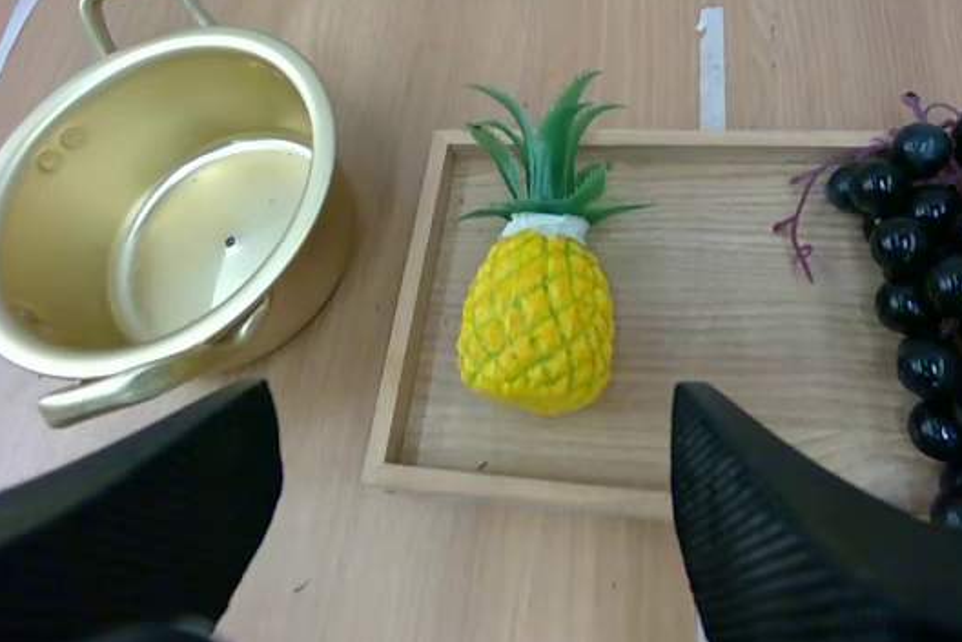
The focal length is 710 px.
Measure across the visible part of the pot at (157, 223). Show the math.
True span ≈ 17.5 cm
Edges: (53, 426), (265, 36)
Span in pixels = √((265 - 53)² + (426 - 36)²) = 444 px
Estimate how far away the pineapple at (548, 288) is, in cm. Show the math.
True span ≈ 11.7 cm
Edges: (542, 412), (558, 99)
Span in pixels = √((558 - 542)² + (412 - 99)²) = 313 px
Distance = focal length × true span / span in pixels = 710 × 11.7 / 313 = 26.5 cm
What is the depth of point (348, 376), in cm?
31.5
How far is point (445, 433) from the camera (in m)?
0.287
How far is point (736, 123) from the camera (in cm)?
33.8
